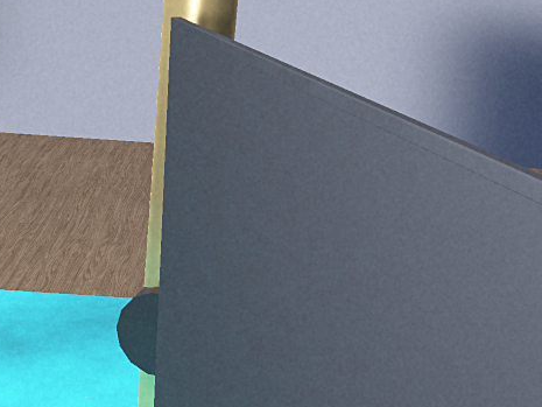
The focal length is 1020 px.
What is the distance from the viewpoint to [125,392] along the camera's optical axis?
1.173 meters

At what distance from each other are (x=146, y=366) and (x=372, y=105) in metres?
0.488

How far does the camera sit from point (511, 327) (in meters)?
0.438

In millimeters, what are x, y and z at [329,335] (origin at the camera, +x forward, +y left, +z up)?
(589, -34, -76)

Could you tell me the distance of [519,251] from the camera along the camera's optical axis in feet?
1.408

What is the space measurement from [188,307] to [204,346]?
1.61 inches

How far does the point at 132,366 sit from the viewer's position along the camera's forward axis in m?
1.234

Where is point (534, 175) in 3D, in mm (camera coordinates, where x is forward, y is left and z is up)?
(422, -109, 12)

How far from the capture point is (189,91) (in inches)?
30.13

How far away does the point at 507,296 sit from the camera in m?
0.438

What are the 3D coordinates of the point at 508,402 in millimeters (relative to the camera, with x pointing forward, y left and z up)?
(443, -103, -86)

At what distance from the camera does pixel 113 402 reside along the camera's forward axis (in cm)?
114.8

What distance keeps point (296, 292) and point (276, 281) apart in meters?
0.028

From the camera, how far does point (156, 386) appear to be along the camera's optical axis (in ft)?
2.906

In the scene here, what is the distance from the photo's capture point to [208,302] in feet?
2.492
